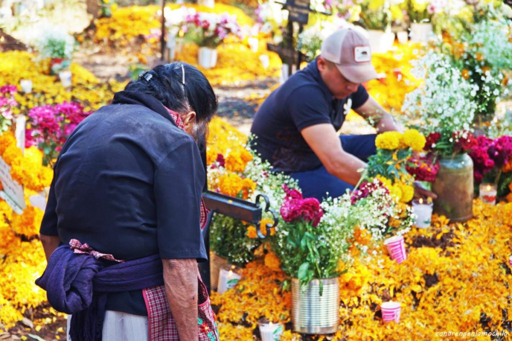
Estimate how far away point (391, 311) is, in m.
3.490
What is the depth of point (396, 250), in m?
4.000
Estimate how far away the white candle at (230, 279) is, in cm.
376.6
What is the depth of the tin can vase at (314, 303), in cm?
343.4
